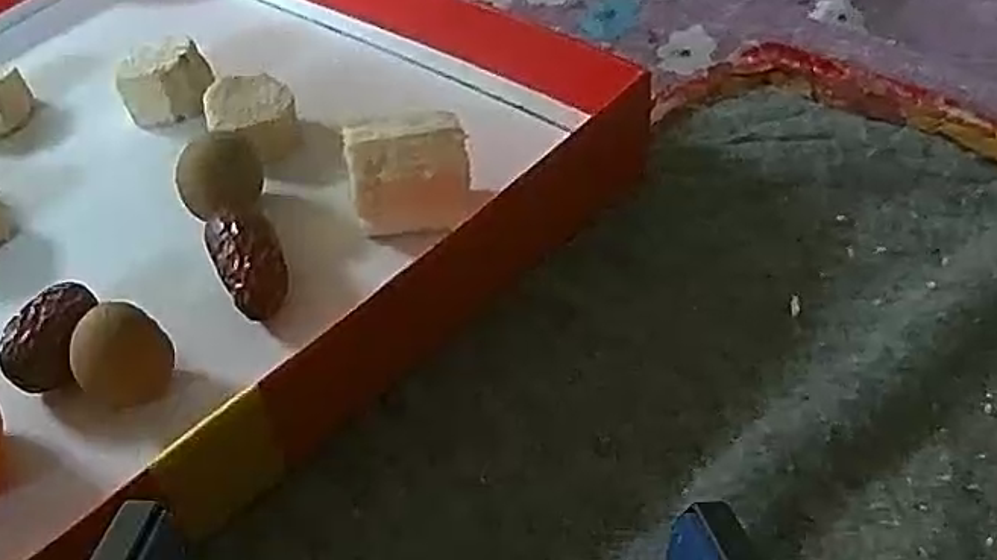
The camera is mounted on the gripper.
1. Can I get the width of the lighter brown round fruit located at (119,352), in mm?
23 millimetres
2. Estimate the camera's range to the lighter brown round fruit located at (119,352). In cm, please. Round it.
19 centimetres
